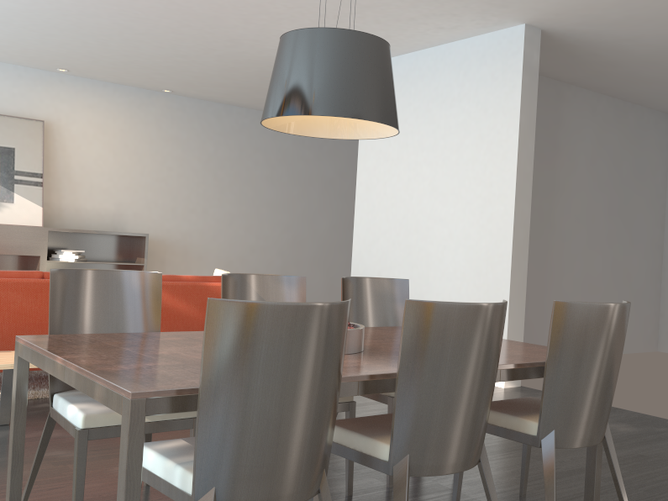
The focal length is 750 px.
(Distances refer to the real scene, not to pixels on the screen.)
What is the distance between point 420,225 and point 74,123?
5.10 meters

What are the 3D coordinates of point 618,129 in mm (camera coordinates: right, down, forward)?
(3503, -1483, 9020)

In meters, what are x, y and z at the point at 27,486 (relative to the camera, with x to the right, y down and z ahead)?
(-1.24, 0.95, 3.07)

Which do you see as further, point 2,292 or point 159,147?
point 159,147

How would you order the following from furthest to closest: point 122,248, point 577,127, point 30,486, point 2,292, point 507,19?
point 122,248 → point 577,127 → point 507,19 → point 2,292 → point 30,486

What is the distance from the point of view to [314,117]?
329 cm

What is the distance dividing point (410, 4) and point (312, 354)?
4.70 metres

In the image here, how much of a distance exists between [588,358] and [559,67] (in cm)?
558

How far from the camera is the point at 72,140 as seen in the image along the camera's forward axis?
32.2ft

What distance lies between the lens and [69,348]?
2654 millimetres

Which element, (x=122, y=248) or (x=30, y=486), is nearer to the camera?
(x=30, y=486)

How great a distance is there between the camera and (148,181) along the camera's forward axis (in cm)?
1043

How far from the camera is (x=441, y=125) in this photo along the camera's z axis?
7131 millimetres

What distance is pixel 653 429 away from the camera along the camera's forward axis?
5058mm

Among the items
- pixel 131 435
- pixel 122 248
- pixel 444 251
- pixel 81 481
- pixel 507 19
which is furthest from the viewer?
pixel 122 248

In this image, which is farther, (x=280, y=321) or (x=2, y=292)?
(x=2, y=292)

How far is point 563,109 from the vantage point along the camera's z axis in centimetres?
836

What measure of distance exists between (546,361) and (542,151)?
18.8 ft

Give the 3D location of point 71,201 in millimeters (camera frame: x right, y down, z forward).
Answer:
(-3409, -639, 9819)

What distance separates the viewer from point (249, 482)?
2026mm

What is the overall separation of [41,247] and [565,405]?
7.53 metres

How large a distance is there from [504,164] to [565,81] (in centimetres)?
241

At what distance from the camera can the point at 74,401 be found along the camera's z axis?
2.87m
